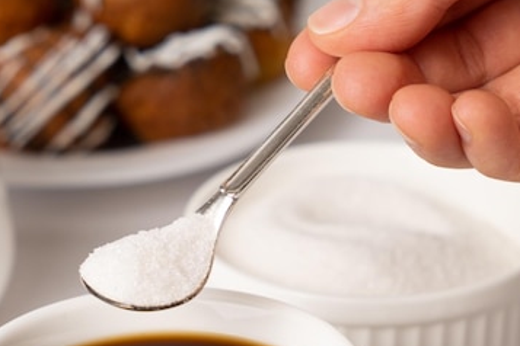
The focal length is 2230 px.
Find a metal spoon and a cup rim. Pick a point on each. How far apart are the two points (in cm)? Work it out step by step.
Metal spoon: at (174, 246), depth ~ 48.5 cm
Cup rim: at (85, 300), depth ~ 49.7 cm
Gap across the image ~ 2.3 cm
Depth gap = 49.7 - 48.5 = 1.2 cm
Distance = sqrt(gap across the image**2 + depth gap**2) = sqrt(2.3**2 + 1.2**2) = 2.6 cm
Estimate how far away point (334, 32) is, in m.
0.535
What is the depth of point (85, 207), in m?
0.698
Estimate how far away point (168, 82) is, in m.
0.696
